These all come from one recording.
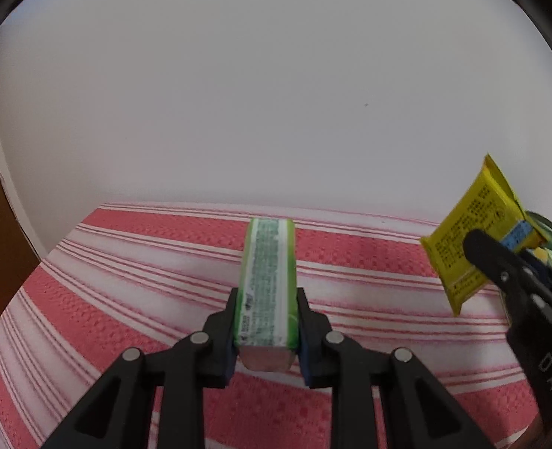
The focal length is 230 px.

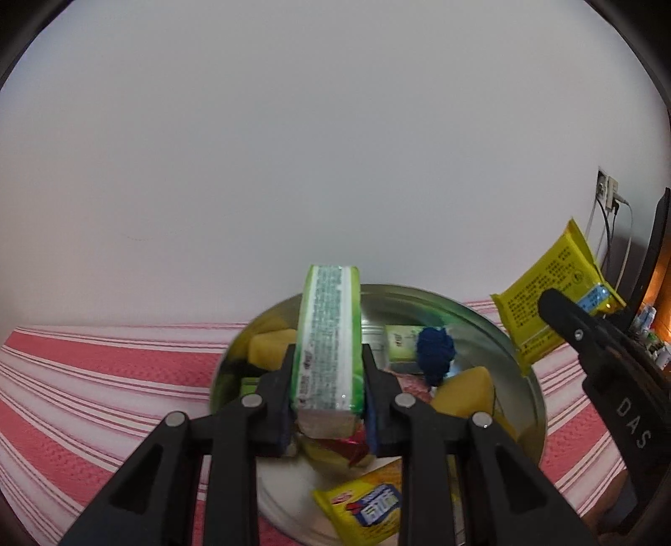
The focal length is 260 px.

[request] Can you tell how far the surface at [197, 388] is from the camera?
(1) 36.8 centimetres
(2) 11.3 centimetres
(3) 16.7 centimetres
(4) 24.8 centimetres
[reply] 4
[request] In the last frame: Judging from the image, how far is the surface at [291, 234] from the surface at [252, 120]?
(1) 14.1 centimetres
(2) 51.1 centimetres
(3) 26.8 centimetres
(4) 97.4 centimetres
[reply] 1
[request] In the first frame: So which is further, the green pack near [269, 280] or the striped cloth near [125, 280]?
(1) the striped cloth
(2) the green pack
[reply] 1
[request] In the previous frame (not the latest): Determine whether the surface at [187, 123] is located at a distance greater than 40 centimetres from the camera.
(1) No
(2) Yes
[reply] 1
